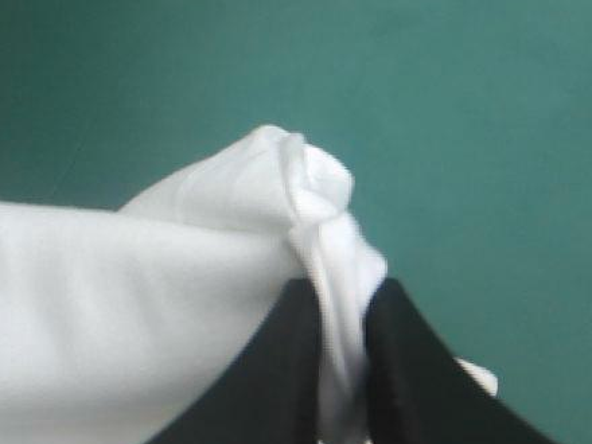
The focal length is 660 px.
> What distance is pixel (502, 27) from the camera at?
Around 20.6 centimeters
> Please compare pixel (106, 376) and pixel (369, 203) and say which is nearer to the camera.
Pixel (106, 376)
> depth of pixel (327, 8)
Around 20.4 centimeters
> If I'm looking through this camera, how far away is pixel (93, 433)?
Around 17.3 centimeters
> What's the camera depth reading for pixel (451, 306)?
Around 19.6 centimeters
